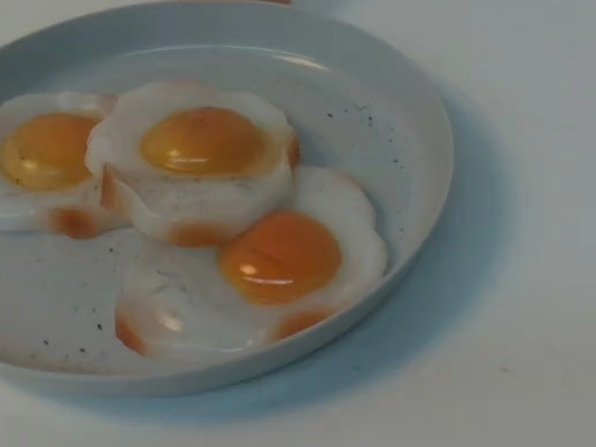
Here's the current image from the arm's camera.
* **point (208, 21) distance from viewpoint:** 406 mm
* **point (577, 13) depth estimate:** 420 mm
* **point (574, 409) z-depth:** 280 mm
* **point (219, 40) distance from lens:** 407 mm
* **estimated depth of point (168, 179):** 333 mm
